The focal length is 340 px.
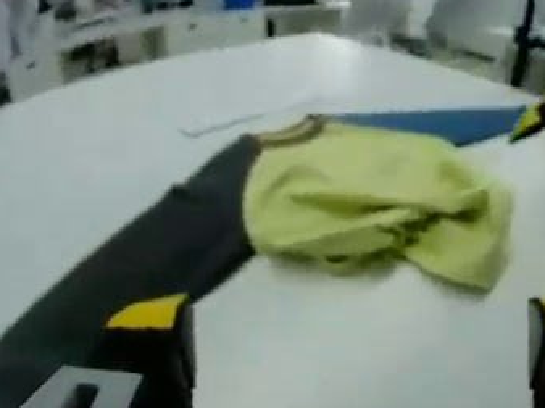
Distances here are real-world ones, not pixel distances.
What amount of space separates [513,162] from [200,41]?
230.3 centimetres

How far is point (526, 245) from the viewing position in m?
0.267

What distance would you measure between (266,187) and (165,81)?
541 mm

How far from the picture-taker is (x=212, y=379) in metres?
0.211

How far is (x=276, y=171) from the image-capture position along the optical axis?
1.305 feet

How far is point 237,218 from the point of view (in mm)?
342

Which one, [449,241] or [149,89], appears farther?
[149,89]

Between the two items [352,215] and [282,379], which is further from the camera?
[352,215]

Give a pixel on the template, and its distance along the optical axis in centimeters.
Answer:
(136, 263), 30.0 centimeters

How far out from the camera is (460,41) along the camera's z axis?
12.635ft

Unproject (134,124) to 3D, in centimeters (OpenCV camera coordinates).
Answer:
(-25.2, -12.9, 56.6)

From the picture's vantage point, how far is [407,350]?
0.695 feet

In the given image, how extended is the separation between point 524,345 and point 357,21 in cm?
278.2

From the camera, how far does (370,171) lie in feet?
1.265

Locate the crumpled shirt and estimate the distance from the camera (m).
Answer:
(370, 202), 0.316 m

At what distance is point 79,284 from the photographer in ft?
0.914

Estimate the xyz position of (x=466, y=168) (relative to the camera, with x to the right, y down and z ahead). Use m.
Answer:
(0.220, -0.037, 0.344)

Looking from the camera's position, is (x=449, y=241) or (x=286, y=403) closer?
(x=286, y=403)

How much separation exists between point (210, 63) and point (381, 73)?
1.511ft
